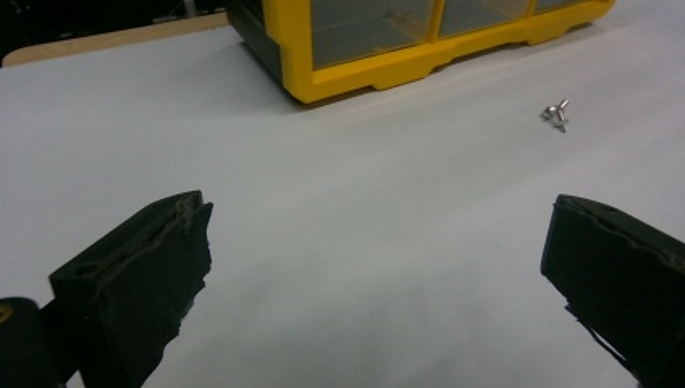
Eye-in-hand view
Tell me the distance from the viewpoint to the spot at pixel (265, 238). Use centimetres. Number only.
18.9

Depth to the spot at pixel (509, 46), please. Use centimetres. Number only.
36.3

The spot at pixel (556, 170) closer than the spot at pixel (165, 288)? True or false?
false

Does the camera see the spot at pixel (231, 99) at a greater distance than the spot at pixel (611, 267)? True or false?
true

I want to know how far the spot at pixel (448, 49) is from the camera. Use centimetres. Number only.
30.4

